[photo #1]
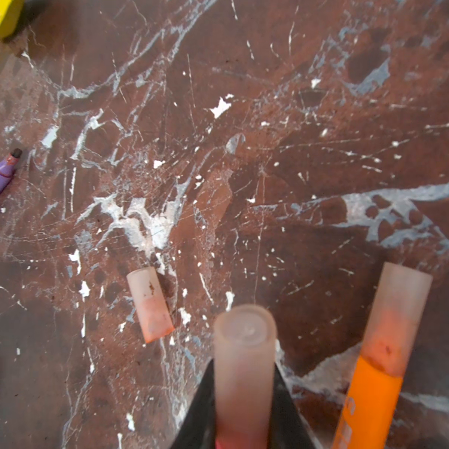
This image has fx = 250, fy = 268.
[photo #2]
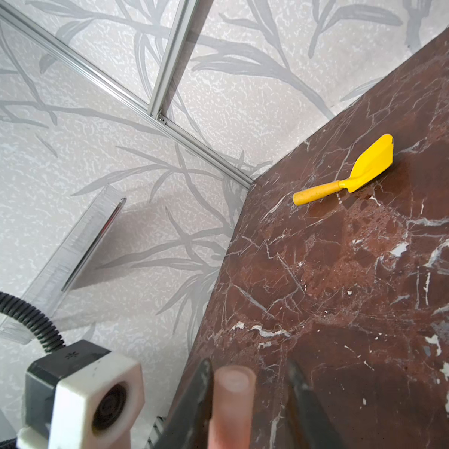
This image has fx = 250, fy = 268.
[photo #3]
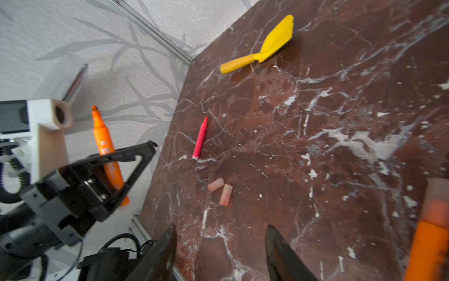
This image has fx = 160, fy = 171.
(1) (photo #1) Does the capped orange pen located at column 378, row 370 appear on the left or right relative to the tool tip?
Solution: right
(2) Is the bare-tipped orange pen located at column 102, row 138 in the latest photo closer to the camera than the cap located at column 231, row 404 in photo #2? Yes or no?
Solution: no
